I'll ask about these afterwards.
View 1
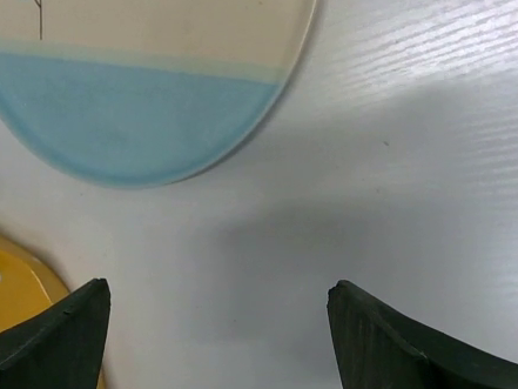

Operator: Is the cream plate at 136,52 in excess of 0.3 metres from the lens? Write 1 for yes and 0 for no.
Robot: 0
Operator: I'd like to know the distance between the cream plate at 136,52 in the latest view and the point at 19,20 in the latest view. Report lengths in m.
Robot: ~0.077 metres
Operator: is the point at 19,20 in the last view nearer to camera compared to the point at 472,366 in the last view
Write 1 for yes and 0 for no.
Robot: 0
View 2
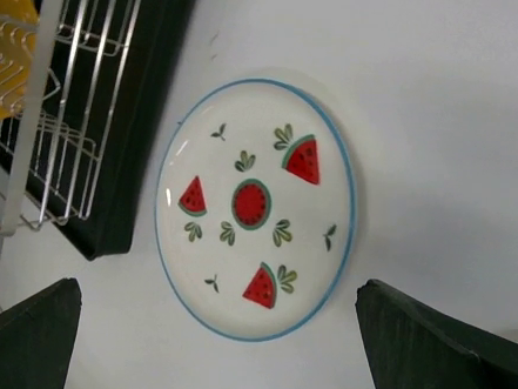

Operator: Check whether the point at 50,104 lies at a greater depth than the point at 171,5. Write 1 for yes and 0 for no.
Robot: 1
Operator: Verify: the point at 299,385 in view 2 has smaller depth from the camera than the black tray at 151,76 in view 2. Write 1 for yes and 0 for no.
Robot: 1
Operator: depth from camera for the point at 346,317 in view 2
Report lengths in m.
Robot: ~0.318 metres
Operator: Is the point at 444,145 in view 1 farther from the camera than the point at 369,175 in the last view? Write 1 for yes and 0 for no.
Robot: 0
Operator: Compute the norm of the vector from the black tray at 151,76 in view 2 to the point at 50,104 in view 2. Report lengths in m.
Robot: ~0.147 metres
